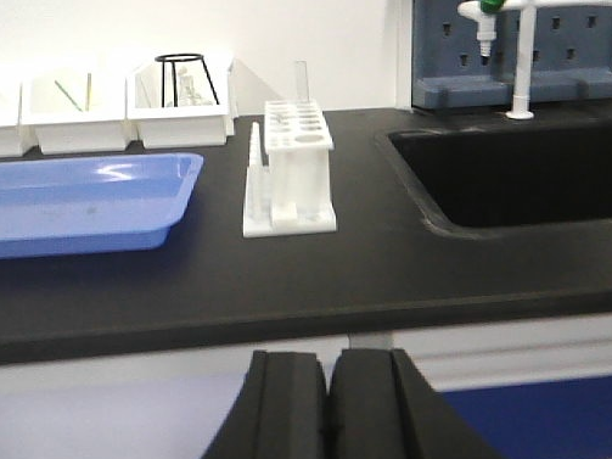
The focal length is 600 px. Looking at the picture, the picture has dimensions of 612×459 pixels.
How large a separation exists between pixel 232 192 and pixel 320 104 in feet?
1.589

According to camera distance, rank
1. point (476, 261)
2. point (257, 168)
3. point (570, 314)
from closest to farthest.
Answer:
point (570, 314) < point (476, 261) < point (257, 168)

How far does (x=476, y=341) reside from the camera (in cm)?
54.1

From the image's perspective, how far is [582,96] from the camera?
1107 mm

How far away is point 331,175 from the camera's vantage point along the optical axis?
82.2cm

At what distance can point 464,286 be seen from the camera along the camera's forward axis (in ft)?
1.728

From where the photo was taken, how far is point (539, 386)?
1.875 feet

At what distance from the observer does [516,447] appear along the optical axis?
0.598 metres

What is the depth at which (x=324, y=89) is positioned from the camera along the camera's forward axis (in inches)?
46.72

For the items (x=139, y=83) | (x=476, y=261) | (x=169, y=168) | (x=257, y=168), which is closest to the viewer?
(x=476, y=261)

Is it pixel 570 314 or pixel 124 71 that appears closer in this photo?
pixel 570 314

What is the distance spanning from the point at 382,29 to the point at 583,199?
19.06 inches

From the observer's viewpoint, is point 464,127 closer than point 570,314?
No

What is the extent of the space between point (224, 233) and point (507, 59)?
766 mm

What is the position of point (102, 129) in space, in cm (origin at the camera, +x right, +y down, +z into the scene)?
(-31.9, -15.7, 96.9)

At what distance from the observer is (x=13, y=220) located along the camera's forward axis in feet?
2.391

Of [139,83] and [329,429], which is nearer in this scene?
[329,429]

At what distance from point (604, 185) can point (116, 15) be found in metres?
0.925

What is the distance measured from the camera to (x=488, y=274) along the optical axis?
54.5 centimetres

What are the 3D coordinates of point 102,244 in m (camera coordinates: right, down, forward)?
(-0.204, 0.015, 0.616)

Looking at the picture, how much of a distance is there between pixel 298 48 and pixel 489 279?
0.750 meters

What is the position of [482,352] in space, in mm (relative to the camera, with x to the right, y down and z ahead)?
(162, 113, 550)

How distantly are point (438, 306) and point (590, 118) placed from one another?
69.9cm
